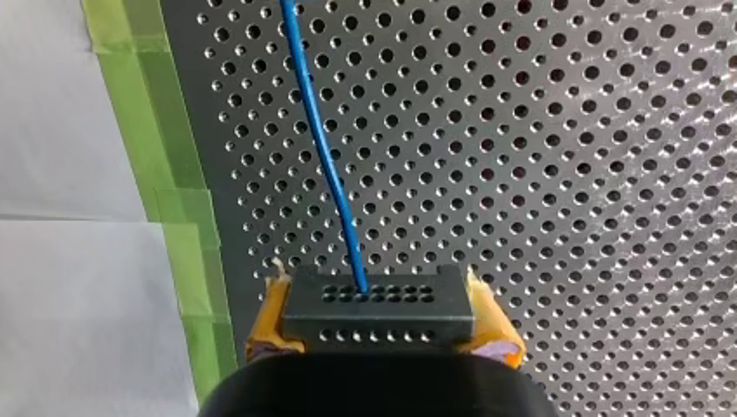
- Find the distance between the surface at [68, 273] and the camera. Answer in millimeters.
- 417 millimeters.
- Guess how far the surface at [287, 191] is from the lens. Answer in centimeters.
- 36.3 centimeters.
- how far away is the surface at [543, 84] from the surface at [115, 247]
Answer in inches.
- 12.8 inches.
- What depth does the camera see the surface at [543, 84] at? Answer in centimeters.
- 31.7 centimeters.
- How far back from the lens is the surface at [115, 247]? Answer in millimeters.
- 399 millimeters.
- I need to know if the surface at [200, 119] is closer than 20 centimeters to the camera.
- No.
